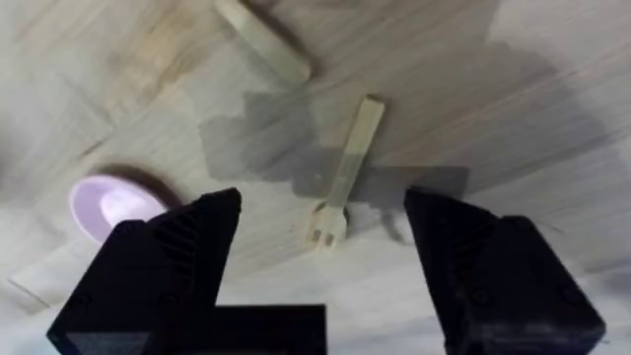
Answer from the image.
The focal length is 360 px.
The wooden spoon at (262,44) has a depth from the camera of 6.6 in.
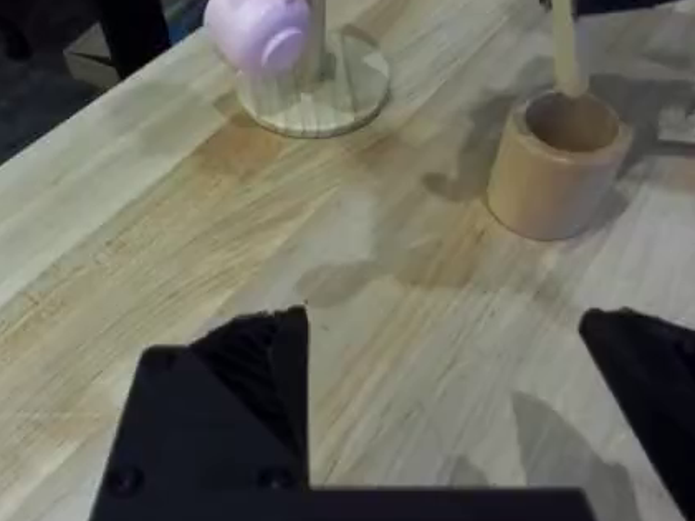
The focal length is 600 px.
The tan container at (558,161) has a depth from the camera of 11.3 in.
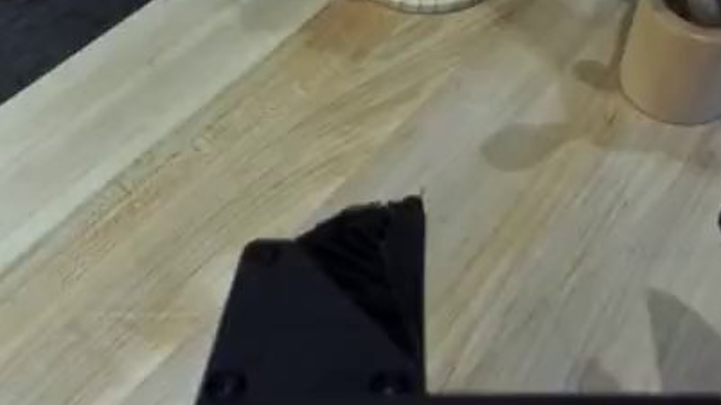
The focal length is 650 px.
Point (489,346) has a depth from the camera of 10.3 in.
